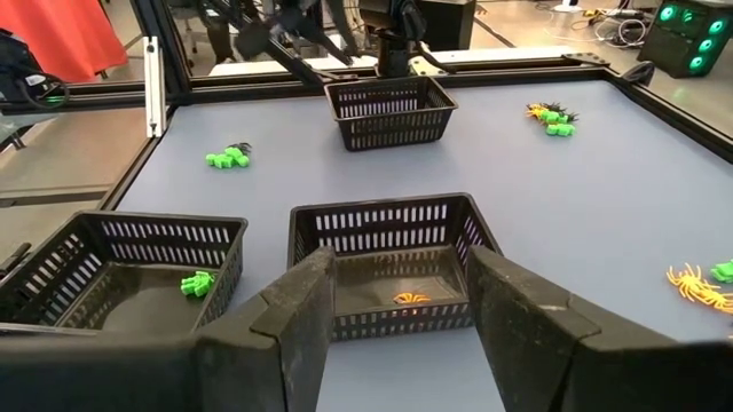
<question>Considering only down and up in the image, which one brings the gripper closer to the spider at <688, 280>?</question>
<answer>Down.</answer>
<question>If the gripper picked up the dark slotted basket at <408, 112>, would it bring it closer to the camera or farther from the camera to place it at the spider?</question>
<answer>Closer.</answer>
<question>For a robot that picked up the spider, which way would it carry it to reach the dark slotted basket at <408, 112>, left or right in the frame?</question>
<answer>Left.</answer>
